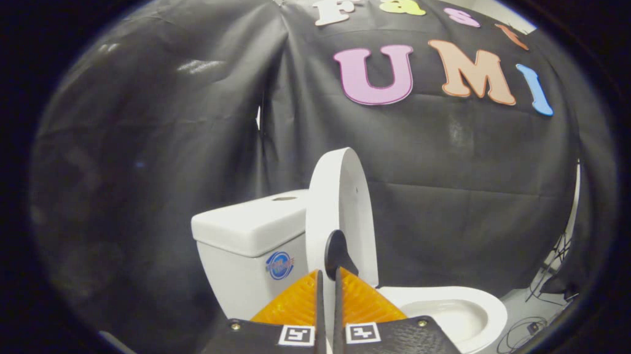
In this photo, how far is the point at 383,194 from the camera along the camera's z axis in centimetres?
68.5

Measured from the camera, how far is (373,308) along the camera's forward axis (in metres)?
0.080

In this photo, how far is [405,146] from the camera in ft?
2.151

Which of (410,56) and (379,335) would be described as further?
(410,56)

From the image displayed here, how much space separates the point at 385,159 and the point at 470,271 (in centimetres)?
62.3

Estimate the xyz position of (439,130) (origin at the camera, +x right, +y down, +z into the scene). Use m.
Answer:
(0.435, -0.200, 0.605)

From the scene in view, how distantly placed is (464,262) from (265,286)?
2.493 feet

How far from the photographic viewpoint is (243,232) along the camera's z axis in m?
0.171

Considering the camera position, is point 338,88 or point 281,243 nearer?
point 281,243

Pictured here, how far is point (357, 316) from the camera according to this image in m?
0.075

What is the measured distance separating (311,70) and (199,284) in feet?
3.350

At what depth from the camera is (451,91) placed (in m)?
0.560

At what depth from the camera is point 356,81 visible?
0.717 m

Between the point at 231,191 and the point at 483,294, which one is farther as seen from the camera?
the point at 231,191

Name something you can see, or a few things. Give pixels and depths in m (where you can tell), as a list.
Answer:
- white oval plastic toilet lid (340, 212)
- white ceramic tank (251, 235): 0.171 m
- open white bowl (459, 315): 0.283 m

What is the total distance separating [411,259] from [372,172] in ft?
1.348

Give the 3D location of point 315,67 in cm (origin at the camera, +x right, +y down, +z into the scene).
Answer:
(-1.0, -56.5, 77.4)

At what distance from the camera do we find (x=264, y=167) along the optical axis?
2.118 feet
